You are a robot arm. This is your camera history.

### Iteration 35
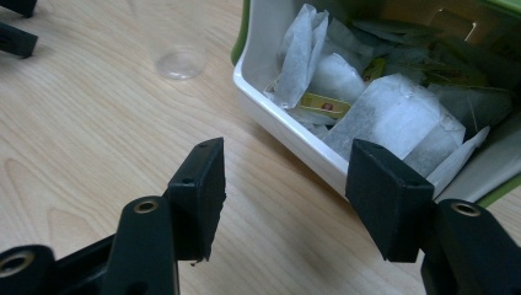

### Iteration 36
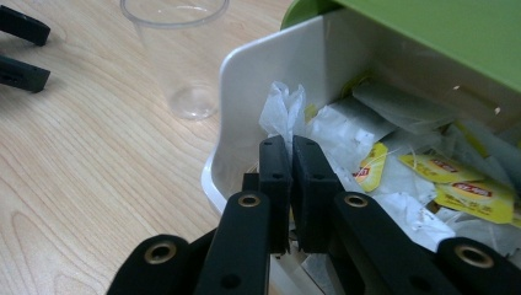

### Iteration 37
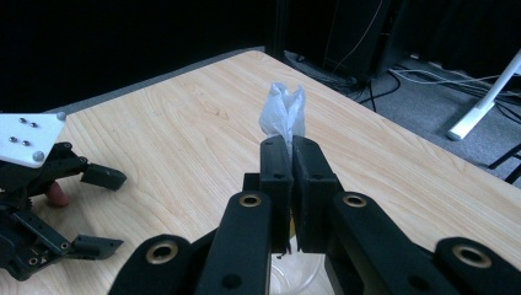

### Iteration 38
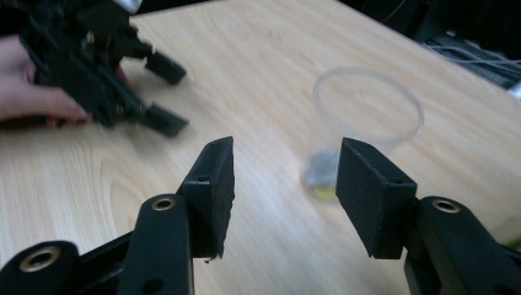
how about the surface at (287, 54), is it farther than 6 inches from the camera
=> Yes.
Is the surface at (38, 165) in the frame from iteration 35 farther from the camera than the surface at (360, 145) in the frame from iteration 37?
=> No.
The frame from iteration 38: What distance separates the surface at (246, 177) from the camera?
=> About 9.3 inches.
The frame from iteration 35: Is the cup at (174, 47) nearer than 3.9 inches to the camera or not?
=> No.
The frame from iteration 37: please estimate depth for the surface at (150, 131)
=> About 15.2 inches.
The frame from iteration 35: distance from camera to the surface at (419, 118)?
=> About 5.3 inches.
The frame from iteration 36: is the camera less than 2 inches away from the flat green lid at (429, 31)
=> No.
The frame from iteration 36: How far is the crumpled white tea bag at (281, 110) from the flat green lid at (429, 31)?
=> About 2.4 inches.
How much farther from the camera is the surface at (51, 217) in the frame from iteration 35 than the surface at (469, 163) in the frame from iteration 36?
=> 1.0 inches.
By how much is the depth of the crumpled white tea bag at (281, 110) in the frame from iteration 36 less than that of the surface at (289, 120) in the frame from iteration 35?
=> 0.8 inches.
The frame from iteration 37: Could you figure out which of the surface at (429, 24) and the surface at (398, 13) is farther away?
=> The surface at (429, 24).
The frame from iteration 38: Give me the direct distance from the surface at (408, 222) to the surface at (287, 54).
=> About 13.4 inches.
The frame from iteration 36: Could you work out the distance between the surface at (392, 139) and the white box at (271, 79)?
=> About 3.3 inches.
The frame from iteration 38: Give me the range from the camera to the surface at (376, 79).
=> About 7.1 inches.
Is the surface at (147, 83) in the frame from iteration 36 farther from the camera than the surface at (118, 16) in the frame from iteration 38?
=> Yes.
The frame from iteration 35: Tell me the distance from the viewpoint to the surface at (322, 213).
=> About 6.9 inches.
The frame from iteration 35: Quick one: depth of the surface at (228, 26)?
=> About 12.2 inches.
